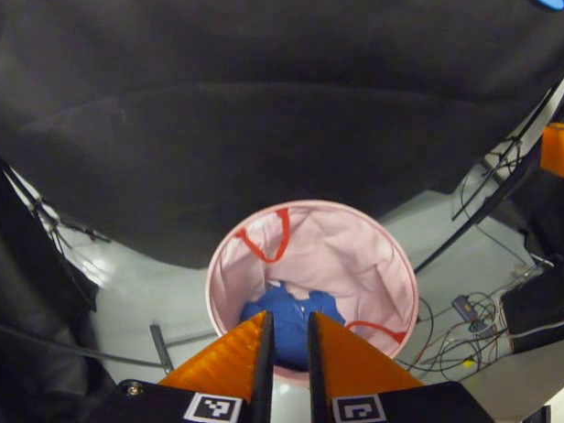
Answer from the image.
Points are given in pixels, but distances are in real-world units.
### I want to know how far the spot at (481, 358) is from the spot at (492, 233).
The spot at (481, 358) and the spot at (492, 233) sit about 60.6 cm from each other.

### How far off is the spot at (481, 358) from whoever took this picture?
Along the camera's viewing axis, the spot at (481, 358) is 84.8 cm out.

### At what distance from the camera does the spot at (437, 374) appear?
The depth of the spot at (437, 374) is 83.4 cm.

